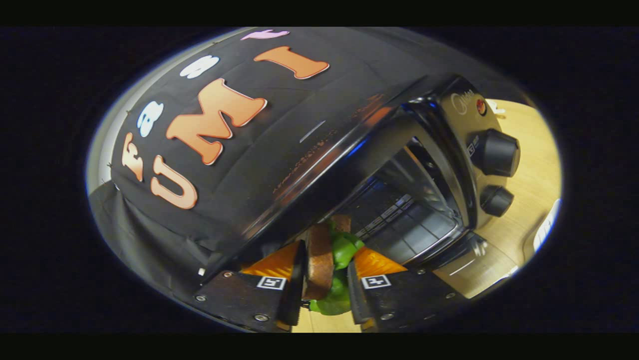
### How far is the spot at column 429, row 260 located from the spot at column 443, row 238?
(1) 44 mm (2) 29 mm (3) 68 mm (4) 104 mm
(2) 29 mm

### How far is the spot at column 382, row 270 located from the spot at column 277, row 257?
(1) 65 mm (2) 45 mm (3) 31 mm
(1) 65 mm

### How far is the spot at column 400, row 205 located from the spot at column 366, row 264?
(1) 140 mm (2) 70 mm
(1) 140 mm

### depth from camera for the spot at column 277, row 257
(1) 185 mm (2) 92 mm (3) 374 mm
(2) 92 mm

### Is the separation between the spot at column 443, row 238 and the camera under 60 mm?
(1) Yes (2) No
(2) No

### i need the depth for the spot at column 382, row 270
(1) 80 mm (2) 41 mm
(1) 80 mm

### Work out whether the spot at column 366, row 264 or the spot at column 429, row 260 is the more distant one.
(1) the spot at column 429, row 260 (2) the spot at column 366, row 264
(1) the spot at column 429, row 260

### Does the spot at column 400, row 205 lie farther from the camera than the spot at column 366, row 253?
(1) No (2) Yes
(2) Yes

